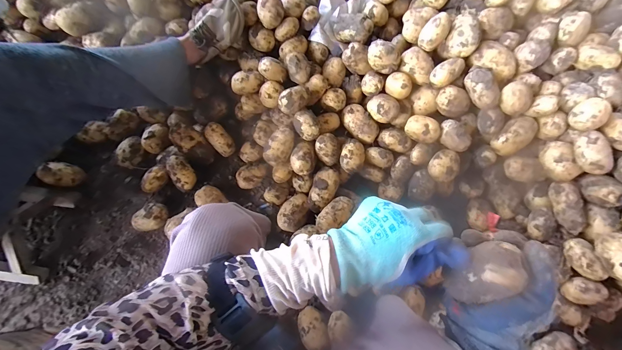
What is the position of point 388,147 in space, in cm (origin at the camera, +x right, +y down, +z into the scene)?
(22.9, -8.1, 78.9)

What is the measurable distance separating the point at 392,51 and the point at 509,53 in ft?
0.943

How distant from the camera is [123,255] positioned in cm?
76.7

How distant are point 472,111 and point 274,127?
556 mm

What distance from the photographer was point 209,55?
823mm

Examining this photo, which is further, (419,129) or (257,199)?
(257,199)

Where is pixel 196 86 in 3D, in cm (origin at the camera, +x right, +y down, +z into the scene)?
(-36.6, -28.3, 85.3)

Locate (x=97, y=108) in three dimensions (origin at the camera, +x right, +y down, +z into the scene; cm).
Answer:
(-51.1, -16.0, 64.2)

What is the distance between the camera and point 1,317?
71.4 centimetres

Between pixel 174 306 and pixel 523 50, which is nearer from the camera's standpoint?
pixel 174 306

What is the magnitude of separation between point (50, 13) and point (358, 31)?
1255mm

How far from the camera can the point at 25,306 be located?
72.5 centimetres

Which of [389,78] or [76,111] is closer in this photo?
[76,111]

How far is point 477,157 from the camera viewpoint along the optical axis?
757 mm

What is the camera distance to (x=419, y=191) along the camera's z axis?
764mm

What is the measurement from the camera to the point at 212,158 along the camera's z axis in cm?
83.8

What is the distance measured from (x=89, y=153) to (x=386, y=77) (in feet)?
3.219

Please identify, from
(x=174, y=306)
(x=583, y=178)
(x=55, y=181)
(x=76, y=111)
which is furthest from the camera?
(x=55, y=181)

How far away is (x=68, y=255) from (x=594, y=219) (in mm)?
1393

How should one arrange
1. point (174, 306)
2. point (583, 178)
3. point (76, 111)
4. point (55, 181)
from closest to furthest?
point (174, 306) < point (76, 111) < point (583, 178) < point (55, 181)

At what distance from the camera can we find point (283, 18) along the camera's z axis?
751 millimetres

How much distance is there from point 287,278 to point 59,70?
0.641 m

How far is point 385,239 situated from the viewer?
0.903 feet
